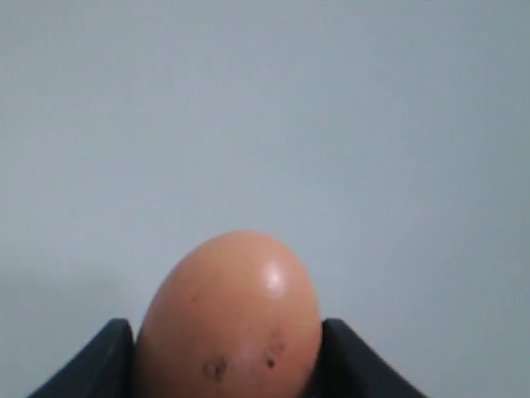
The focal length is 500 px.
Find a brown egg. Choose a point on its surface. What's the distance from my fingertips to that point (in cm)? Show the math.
Where the fingertips would meet: pixel (226, 353), depth ≈ 12.0 cm
Brown egg: pixel (228, 342), depth ≈ 9.9 cm
Forward = object depth - fingertip depth = 9.9 - 12.0 = -2.1 cm
Right of the fingertips ≈ 0.1 cm
Down from the fingertips ≈ -0.8 cm
Straight-line distance = sqrt(forward^2 + right^2 + down^2) = sqrt((-2.1)^2 + 0.1^2 + (-0.8)^2) = 2.2 cm
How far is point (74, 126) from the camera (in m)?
0.307
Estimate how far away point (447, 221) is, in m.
0.390
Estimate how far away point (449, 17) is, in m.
0.356
